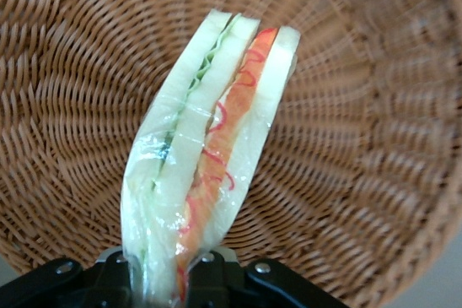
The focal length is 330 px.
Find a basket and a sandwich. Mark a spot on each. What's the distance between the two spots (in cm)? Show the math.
Basket: at (29, 132), depth ≈ 22.0 cm
Sandwich: at (214, 148), depth ≈ 13.3 cm
Gap in the image plane ≈ 12.1 cm
Depth gap = 22.0 − 13.3 = 8.7 cm
Straight-line distance = √(gap in the image plane² + depth gap²) = √(12.1² + 8.7²) = 14.9 cm
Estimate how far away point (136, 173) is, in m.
0.126
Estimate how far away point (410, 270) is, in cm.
17.4
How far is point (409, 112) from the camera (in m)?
0.181
